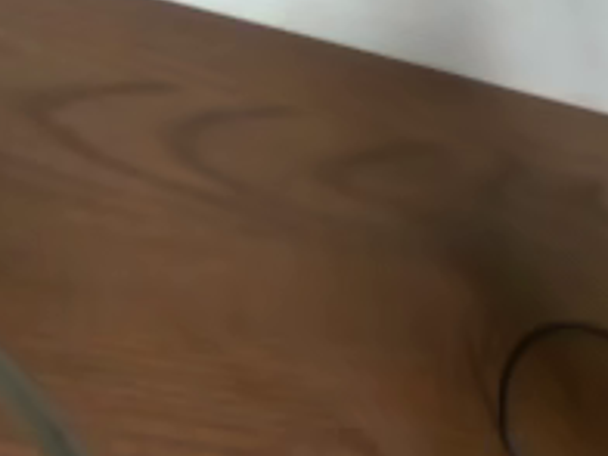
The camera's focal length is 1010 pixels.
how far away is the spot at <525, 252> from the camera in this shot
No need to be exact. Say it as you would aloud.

Seventy-two centimetres.

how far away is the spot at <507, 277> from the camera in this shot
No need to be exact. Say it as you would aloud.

Seventy centimetres.

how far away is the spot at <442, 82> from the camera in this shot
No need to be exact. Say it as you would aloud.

Seventy-six centimetres.

